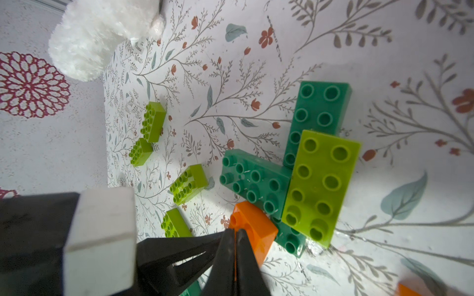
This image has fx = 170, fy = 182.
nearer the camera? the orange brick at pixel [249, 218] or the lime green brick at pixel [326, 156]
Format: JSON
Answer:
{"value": "lime green brick"}
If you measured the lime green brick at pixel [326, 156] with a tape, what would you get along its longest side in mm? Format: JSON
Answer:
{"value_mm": 60}
